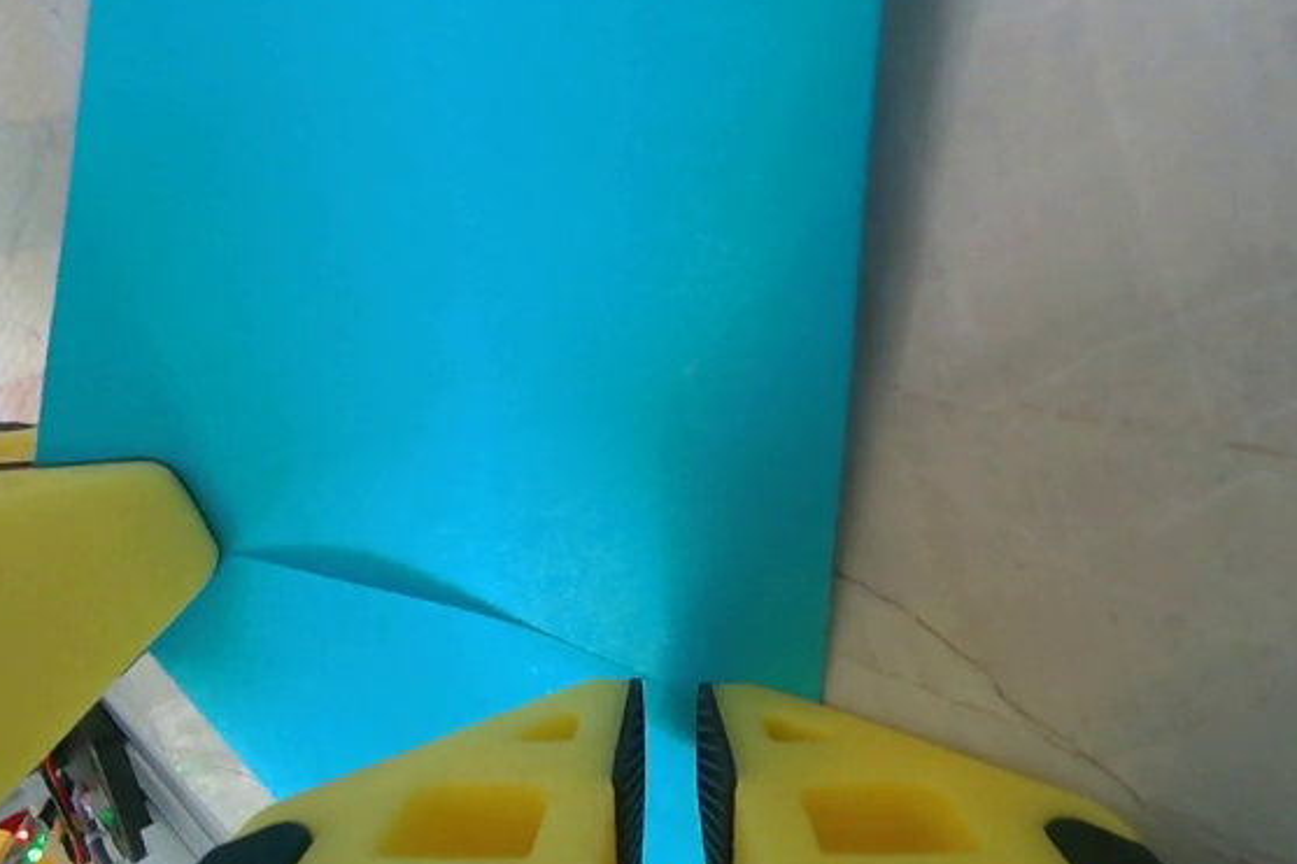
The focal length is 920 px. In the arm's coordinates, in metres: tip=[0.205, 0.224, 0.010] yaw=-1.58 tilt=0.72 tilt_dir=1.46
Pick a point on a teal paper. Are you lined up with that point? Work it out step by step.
Teal paper: at (487, 215)
Spot straight below the gripper: (675, 724)
Error right in the image ≈ -0.020 m
Error up in the image ≈ 0.050 m
Image right, in the arm's axes = (cos(yaw), sin(yaw)) = (cos(-1.58), sin(-1.58)) = (-0.009, -1.000)
Image up, in the arm's axes = (-sin(yaw), cos(yaw)) = (1.000, -0.009)
Move = error right * image right + error up * image up = -0.020 * (-0.009, -1.000) + 0.050 * (1.000, -0.009) = (0.050, 0.020) m
Goal = tip + move = (0.205, 0.224) + (0.050, 0.020) = (0.255, 0.244) m
Length of the move = sqrt(0.050^2 + 0.020^2) = 0.054 m
Lined up (within 0.02 m)? 0.054 >= 0.02, so no
